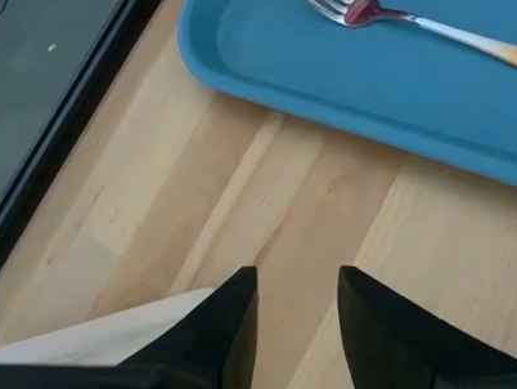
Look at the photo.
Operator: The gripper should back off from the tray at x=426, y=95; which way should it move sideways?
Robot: Left
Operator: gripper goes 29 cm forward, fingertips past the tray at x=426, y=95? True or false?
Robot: True
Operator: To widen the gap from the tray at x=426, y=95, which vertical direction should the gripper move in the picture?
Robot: Down
